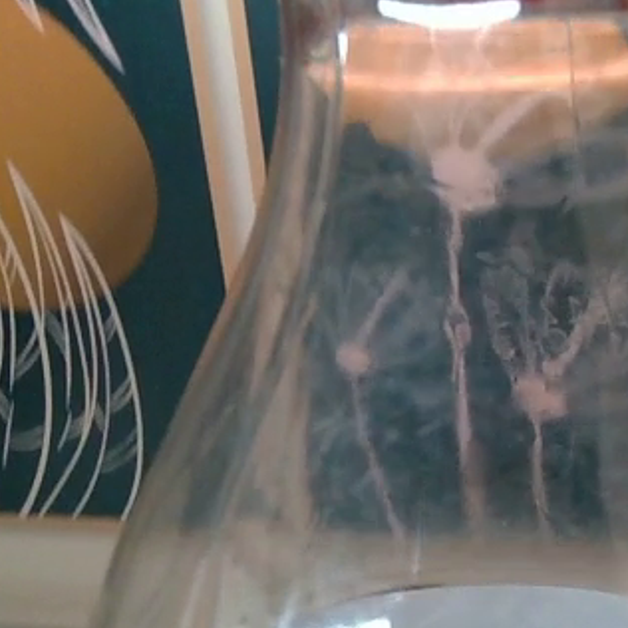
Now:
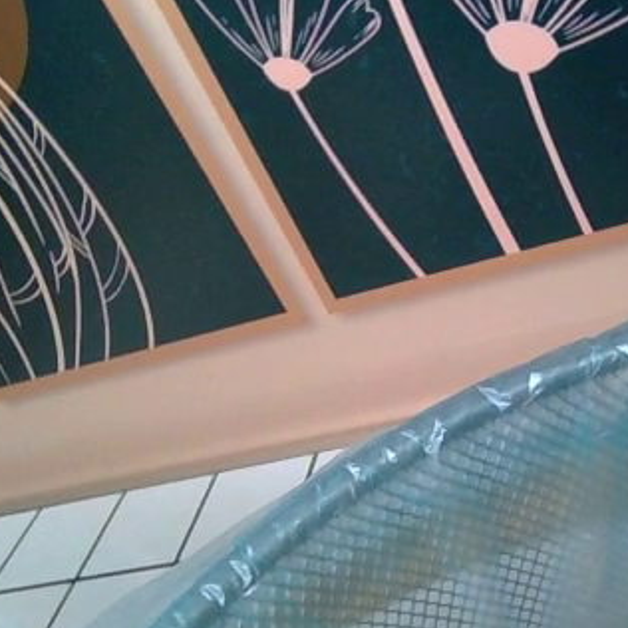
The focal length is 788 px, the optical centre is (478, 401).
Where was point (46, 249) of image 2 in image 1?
[67, 412]
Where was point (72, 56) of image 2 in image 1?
[175, 284]
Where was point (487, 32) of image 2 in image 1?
[516, 381]
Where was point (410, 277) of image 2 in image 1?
[386, 528]
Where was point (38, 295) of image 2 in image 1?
[38, 446]
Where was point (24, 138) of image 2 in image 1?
[97, 323]
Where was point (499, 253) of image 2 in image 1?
[468, 538]
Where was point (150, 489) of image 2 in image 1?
out of view
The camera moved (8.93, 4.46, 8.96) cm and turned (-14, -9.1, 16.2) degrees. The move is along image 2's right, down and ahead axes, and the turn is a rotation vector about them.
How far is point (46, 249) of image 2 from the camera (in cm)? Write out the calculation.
In image 1: (67, 412)
Lens distortion: small
With the camera's turn undone = (67, 412) rotated by (14, 9.1, -16.2) degrees = (203, 317)
Parallax in x = 203 - 46 = 157 px
Pixels from centre = 203 - 478 = -275 px
Depth = (focal length × move right - pixels from centre × move ahead) / parallax = (788 × 8.93 - (-275) × 8.96) / 157 = (7036.84 - (-2464)) / 157 = 9500.84 / 157 = 60.5 cm
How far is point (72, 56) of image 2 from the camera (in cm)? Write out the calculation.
In image 1: (175, 284)
Lens distortion: small
With the camera's turn undone = (175, 284) rotated by (14, 9.1, -16.2) degrees = (251, 165)
Parallax in x = 251 - 72 = 179 px
Pixels from centre = 251 - 478 = -227 px
Depth = (focal length × move right - pixels from centre × move ahead) / parallax = (788 × 8.93 - (-227) × 8.96) / 179 = (7036.84 - (-2033.92)) / 179 = 9070.76 / 179 = 50.7 cm
